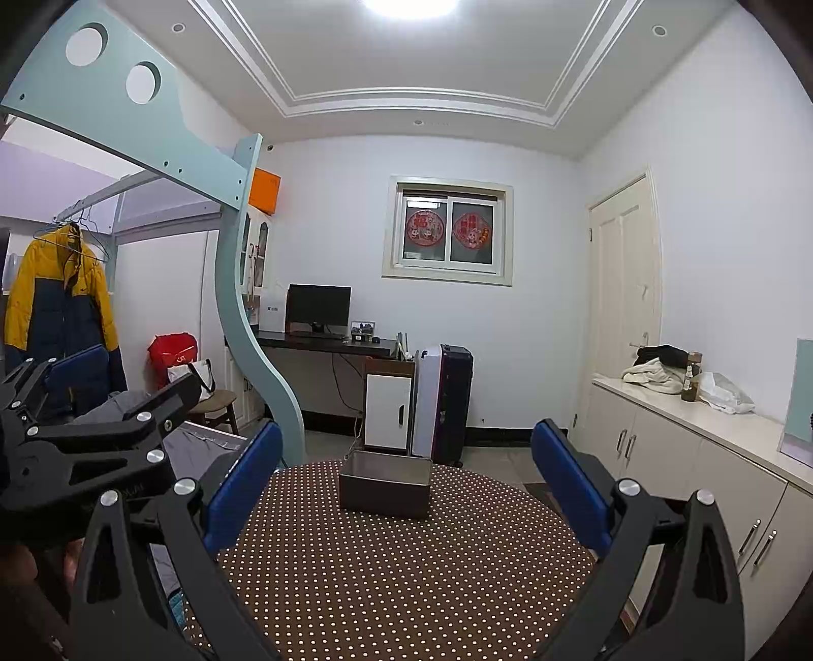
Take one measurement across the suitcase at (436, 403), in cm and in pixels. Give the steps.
Physical span ≈ 33.5 cm
Edges: (415, 403), (468, 405)
Apparent span = √((468 - 415)² + (405 - 403)²) = 53 px
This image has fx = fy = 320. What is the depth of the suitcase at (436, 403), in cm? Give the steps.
Depth = focal length × physical span / apparent span = 320 × 33.5 / 53 = 202.3 cm
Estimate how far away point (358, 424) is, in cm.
245.1
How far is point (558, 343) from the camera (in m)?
2.373
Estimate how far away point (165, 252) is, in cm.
149.7
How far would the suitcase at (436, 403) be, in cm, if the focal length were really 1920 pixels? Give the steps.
Depth = focal length × physical span / apparent span = 1920 × 33.5 / 53 = 1213.6 cm
